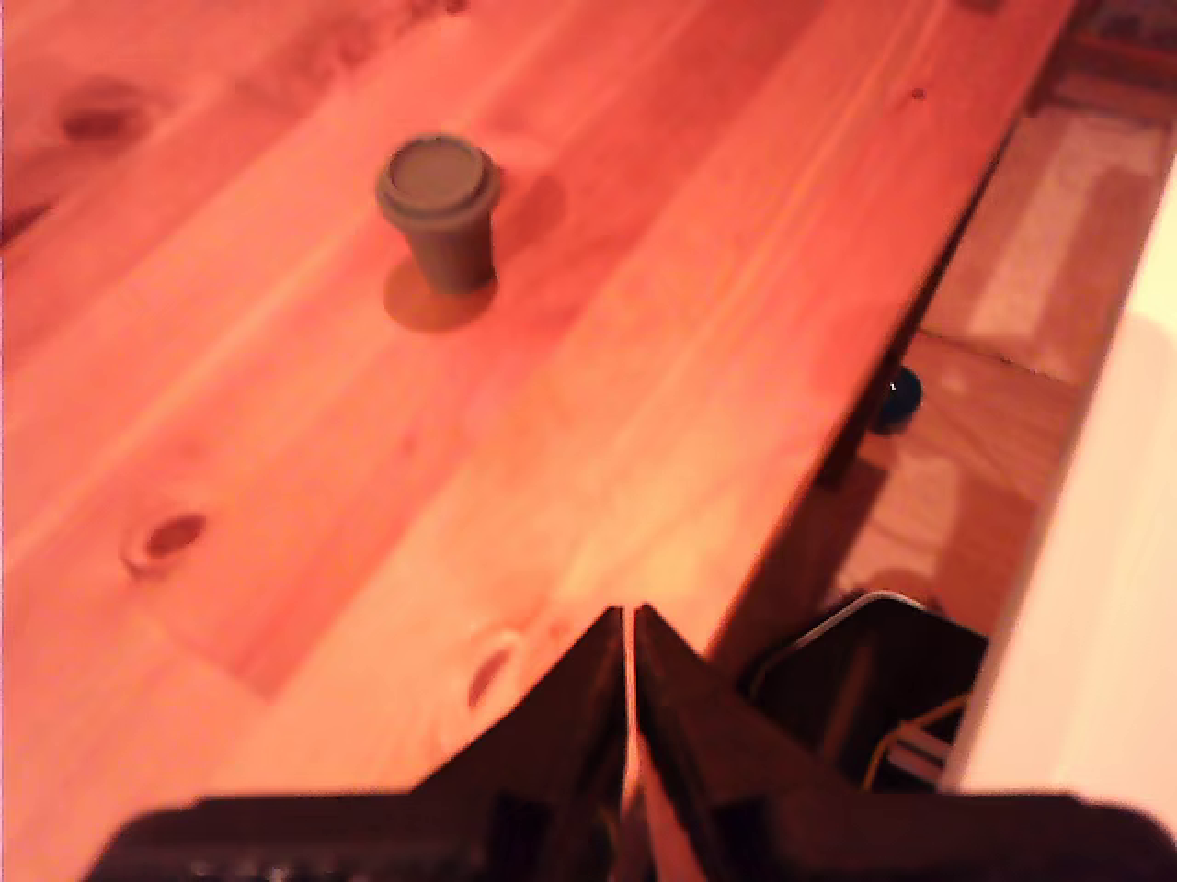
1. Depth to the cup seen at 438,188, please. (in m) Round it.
0.24 m.
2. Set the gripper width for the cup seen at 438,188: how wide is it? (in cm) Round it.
I'd put it at 3 cm.
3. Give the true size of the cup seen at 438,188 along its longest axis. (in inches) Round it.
Roughly 2 in at its longest.
